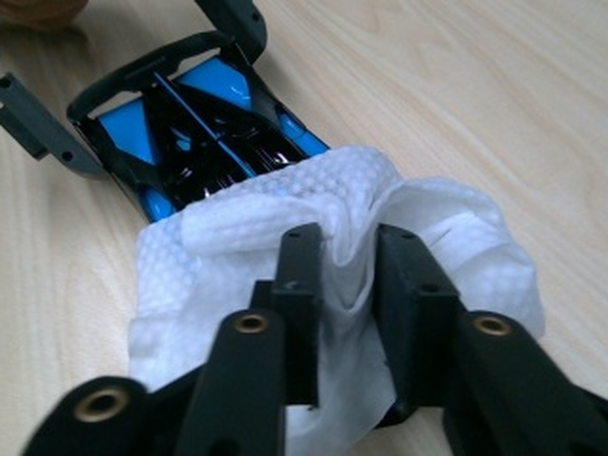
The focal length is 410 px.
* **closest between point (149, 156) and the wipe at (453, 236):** The wipe at (453, 236)
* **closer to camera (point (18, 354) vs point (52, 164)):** Point (18, 354)
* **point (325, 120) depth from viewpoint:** 7.1 inches
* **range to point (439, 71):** 7.5 inches
